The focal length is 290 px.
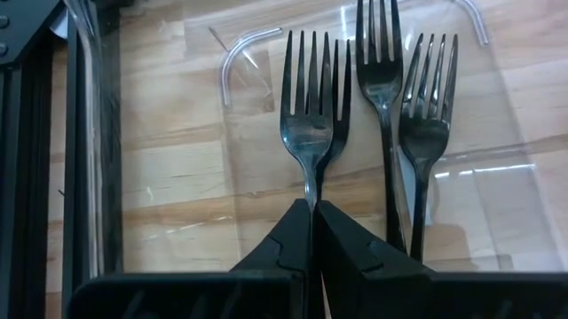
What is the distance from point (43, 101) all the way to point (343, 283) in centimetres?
22.4

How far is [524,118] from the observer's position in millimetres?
138

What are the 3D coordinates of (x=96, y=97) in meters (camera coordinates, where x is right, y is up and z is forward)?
(-0.113, 0.038, 0.169)

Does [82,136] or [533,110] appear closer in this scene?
[533,110]

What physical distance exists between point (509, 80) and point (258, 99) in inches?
5.11

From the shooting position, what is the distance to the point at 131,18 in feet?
0.634

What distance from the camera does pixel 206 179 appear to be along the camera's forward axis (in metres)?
0.165

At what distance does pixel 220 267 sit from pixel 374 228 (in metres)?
0.084

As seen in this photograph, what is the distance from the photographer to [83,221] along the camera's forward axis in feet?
0.511

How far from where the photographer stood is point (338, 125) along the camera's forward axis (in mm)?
142

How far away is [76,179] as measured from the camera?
160 mm

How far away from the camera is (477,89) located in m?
0.144

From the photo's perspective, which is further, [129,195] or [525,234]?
[129,195]

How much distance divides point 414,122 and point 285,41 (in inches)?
3.41

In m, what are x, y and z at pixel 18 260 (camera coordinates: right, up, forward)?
(-0.154, -0.057, 0.164)

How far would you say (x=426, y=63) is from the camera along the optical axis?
0.149 meters
